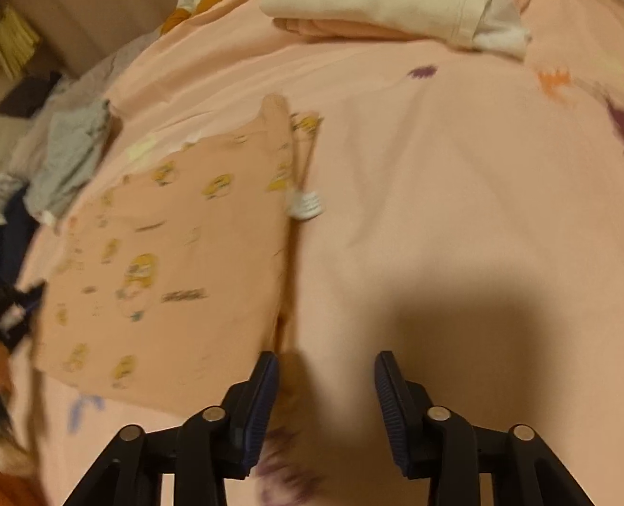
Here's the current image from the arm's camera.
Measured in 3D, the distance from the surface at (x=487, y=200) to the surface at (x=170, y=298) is 21 cm.
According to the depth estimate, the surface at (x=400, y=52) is 23 cm from the camera.
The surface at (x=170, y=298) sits 18 cm from the camera.
